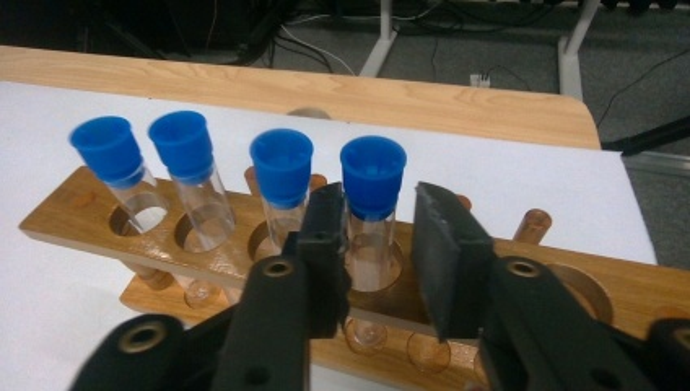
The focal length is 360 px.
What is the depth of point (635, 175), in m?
1.07
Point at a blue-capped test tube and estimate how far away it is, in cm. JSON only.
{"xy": [178, 132], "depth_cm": 10.5}
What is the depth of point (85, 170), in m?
0.15
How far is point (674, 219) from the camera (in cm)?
96.9
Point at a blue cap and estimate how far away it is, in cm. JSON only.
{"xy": [371, 155], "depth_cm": 8.0}
